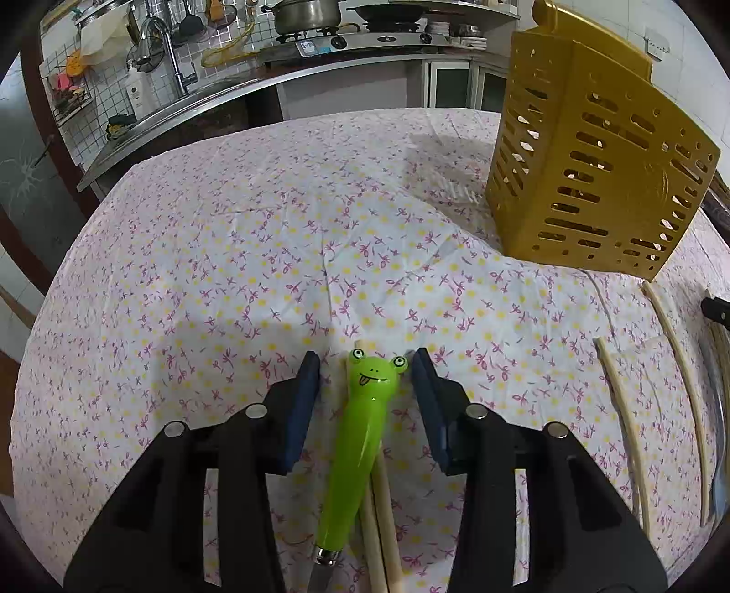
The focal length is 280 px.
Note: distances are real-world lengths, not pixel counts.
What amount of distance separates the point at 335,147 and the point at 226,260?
151mm

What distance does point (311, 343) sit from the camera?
0.13 metres

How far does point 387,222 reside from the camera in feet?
0.55

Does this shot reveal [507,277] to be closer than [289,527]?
No

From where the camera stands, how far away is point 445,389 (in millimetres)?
86

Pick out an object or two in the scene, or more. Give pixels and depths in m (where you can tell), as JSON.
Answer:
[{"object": "sink tap", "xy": [174, 59]}, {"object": "table", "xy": [219, 256], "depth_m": 0.163}, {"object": "stove", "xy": [338, 39]}, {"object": "green frog-faced handle", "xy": [360, 424], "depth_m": 0.089}, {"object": "chopsticks", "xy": [381, 516], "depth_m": 0.081}, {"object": "pot", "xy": [305, 13]}]

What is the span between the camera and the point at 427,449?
0.10 meters

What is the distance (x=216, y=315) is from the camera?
0.14 metres

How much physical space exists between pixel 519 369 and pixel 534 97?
0.14 m

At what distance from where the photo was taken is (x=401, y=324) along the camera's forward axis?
0.430ft

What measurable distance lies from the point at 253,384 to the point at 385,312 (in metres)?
0.07

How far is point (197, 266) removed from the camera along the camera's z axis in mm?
160

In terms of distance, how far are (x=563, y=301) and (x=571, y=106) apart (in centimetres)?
10.5

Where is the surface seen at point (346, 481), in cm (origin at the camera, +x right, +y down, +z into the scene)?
(-0.6, 6.4, 7.9)

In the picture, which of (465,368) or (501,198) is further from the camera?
(501,198)

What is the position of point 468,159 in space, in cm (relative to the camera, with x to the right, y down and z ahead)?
(9.4, -11.9, 22.4)

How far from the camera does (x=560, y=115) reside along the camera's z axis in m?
0.08
